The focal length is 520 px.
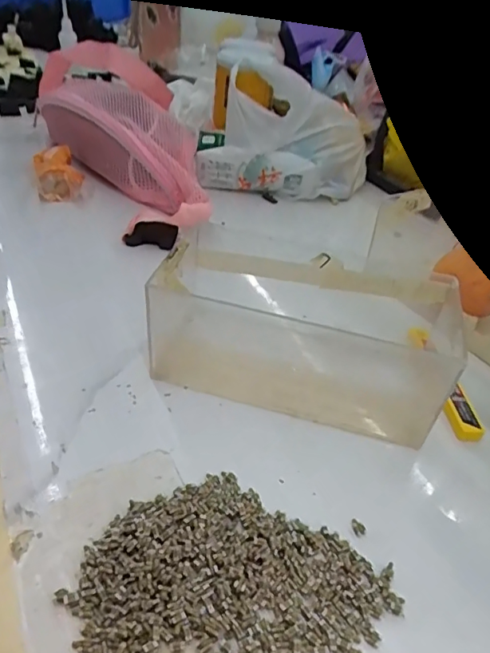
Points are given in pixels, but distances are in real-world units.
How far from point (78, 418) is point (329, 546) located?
15.7 cm

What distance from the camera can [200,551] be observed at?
240 millimetres

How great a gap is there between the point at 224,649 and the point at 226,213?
455 millimetres

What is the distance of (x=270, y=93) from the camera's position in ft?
1.883

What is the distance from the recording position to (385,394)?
1.130ft

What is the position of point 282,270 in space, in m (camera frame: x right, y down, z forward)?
(0.026, -0.039, 0.357)

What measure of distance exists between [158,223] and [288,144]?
0.612ft

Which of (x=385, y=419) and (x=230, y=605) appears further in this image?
(x=385, y=419)

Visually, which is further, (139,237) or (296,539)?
(139,237)

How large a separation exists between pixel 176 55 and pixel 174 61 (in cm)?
1.1

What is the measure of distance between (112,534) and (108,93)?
0.464m

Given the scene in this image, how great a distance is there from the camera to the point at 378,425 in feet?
1.061

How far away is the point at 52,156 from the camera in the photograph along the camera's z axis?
1.735 feet

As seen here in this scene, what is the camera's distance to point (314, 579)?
0.238 meters

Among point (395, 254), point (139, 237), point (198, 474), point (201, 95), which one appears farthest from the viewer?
point (201, 95)

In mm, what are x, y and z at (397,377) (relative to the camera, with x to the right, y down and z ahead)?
(103, 34, 353)

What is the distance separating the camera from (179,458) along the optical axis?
0.288 metres

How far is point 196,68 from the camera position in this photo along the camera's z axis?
0.873 m

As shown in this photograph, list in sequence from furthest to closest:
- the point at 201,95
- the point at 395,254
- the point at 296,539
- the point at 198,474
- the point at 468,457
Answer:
the point at 201,95 → the point at 395,254 → the point at 468,457 → the point at 198,474 → the point at 296,539

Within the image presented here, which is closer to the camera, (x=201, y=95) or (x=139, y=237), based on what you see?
(x=139, y=237)

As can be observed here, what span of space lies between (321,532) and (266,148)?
404 mm

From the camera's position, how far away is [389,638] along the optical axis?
22.4 cm

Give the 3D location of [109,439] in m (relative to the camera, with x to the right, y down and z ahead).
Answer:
(-0.076, 0.063, 0.292)
